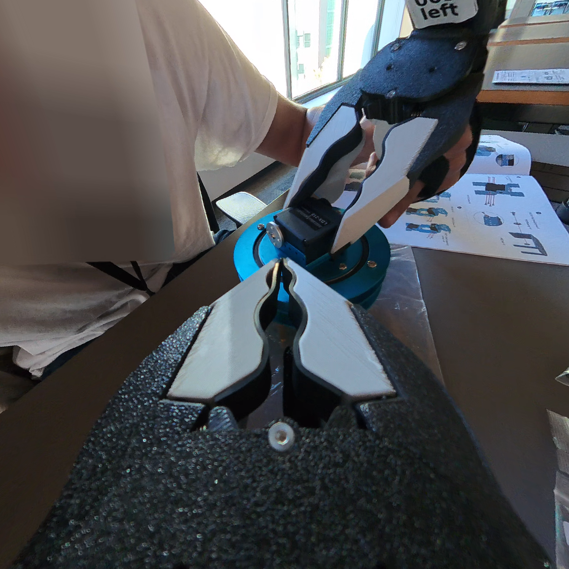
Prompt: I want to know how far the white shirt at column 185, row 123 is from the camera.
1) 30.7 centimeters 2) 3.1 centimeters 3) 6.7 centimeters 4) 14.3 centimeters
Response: 1

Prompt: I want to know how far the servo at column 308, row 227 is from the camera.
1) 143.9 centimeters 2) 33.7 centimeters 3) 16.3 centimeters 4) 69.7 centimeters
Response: 3

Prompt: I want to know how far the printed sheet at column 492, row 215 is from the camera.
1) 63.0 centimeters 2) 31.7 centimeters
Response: 2

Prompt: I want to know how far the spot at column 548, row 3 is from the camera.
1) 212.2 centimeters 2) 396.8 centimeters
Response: 2

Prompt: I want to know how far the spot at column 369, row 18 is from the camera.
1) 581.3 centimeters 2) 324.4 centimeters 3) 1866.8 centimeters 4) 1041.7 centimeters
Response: 2

